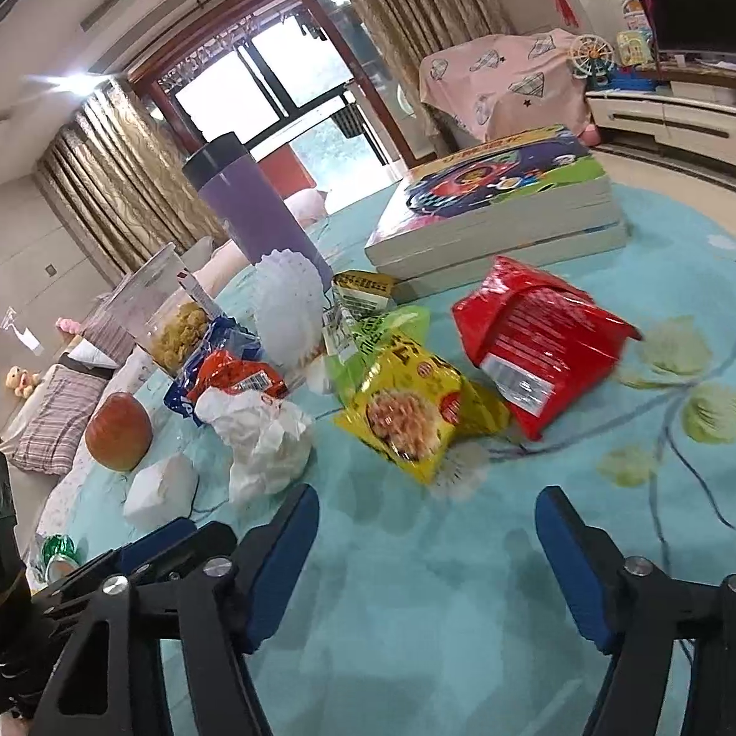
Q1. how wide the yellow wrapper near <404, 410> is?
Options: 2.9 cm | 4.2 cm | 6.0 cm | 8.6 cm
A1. 4.2 cm

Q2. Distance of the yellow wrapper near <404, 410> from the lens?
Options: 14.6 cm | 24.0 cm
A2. 14.6 cm

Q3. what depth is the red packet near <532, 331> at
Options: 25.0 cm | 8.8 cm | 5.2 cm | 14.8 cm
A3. 14.8 cm

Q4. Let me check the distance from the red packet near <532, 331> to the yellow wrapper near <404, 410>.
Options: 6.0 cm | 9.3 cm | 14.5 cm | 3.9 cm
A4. 6.0 cm

